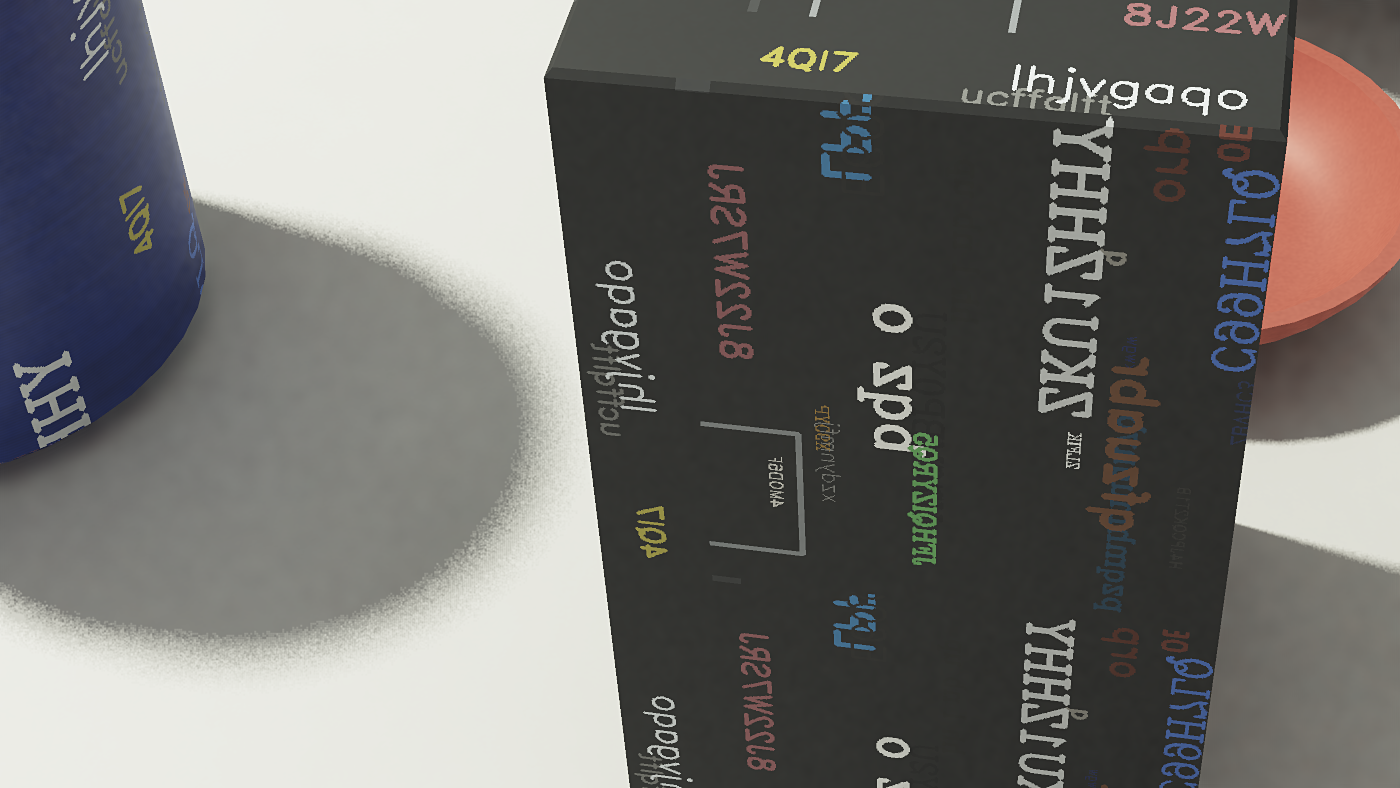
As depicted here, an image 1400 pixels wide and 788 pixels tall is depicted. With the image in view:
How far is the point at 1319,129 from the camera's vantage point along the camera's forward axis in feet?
1.42

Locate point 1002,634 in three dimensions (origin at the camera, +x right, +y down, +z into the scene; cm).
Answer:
(3.5, 2.8, 30.5)

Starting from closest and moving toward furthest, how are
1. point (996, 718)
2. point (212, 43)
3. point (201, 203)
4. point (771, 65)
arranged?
point (771, 65)
point (996, 718)
point (201, 203)
point (212, 43)

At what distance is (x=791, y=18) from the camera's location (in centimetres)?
26.2

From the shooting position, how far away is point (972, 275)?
26.6cm

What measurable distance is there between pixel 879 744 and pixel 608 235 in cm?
8.6

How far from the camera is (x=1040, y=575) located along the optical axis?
29.6 cm

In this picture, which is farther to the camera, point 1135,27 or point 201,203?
point 201,203

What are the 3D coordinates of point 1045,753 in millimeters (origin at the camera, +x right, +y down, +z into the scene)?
(42, 44, 319)

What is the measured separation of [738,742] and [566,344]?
4.20 inches

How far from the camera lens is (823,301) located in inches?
10.73

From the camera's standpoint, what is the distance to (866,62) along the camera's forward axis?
256 millimetres

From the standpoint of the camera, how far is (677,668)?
1.057 feet

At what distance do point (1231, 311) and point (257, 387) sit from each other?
198mm

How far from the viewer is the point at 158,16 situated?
0.49 metres

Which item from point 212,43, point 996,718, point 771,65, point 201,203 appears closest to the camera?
point 771,65

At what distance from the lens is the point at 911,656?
1.021 feet

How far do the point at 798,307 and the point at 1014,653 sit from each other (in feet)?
0.19

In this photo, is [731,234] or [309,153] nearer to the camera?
[731,234]

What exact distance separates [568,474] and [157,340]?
69 mm

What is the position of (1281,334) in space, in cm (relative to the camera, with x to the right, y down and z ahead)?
(8.8, -0.9, 39.1)

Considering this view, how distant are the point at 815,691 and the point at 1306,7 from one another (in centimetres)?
20.9
